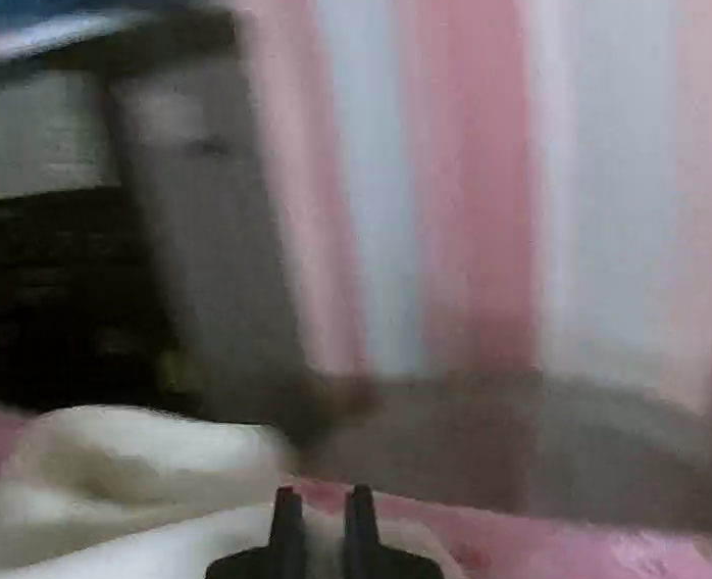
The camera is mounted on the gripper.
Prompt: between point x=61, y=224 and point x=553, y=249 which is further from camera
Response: Point x=553, y=249.

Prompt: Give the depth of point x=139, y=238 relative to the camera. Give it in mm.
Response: 538 mm.

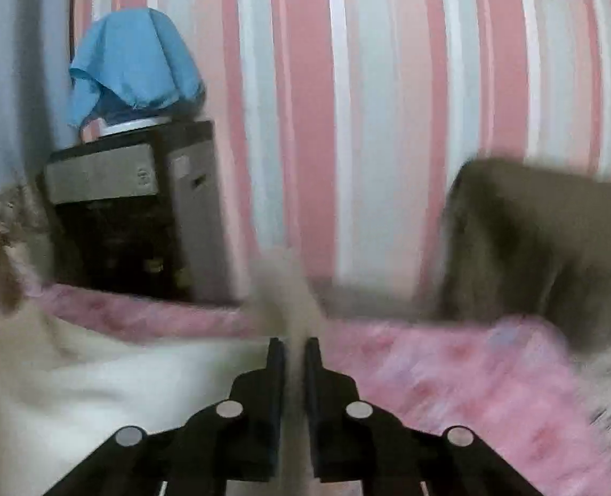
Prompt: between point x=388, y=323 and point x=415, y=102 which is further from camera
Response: Point x=415, y=102.

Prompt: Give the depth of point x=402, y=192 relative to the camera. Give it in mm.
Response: 847 mm.

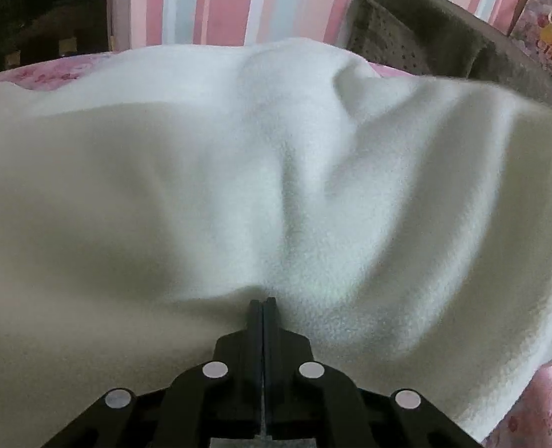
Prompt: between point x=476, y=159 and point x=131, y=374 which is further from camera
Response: Point x=476, y=159.

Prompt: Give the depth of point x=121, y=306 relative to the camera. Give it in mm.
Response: 110 mm.

